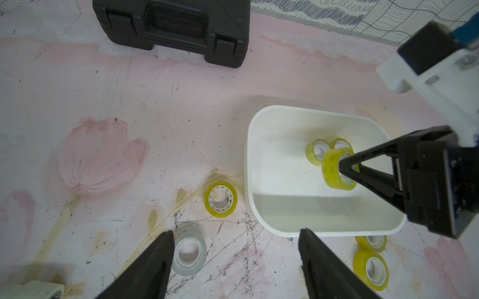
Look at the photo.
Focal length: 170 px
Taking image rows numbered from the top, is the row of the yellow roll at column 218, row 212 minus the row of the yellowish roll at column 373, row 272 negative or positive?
negative

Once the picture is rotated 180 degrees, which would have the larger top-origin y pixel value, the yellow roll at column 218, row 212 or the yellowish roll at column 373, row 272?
the yellow roll

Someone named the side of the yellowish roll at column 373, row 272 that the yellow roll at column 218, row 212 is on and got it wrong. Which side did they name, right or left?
right

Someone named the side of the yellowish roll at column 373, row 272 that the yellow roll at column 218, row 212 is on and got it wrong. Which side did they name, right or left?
right

